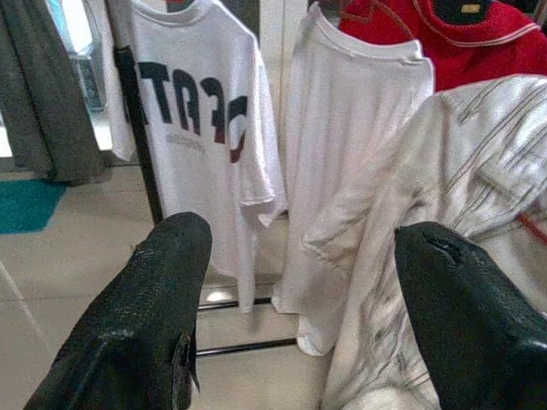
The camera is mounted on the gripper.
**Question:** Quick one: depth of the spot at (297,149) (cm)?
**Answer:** 79.2 cm

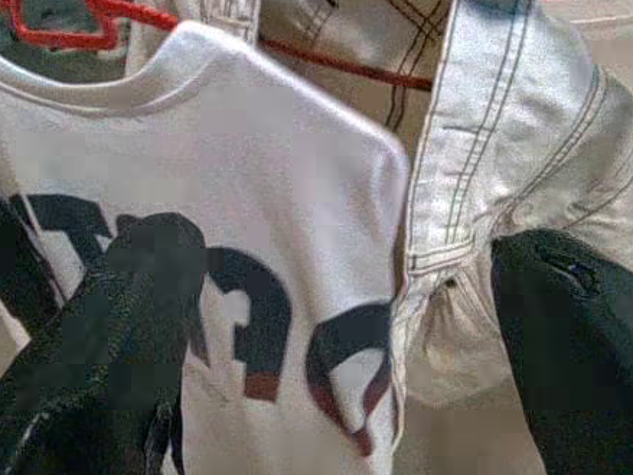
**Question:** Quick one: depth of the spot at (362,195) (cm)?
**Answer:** 26.5 cm

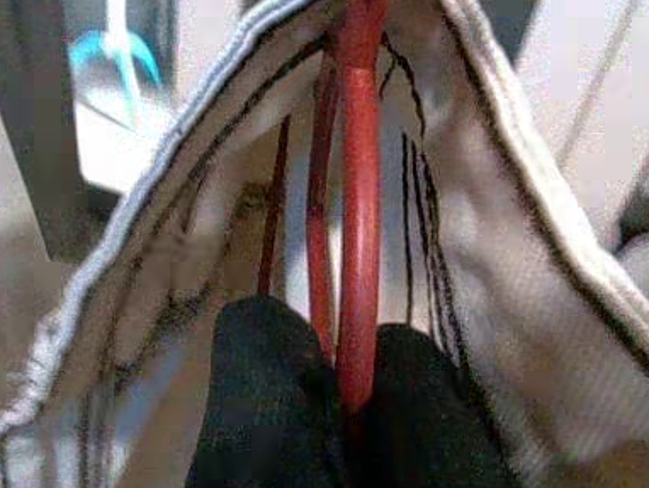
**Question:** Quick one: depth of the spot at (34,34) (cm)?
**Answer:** 93.7 cm

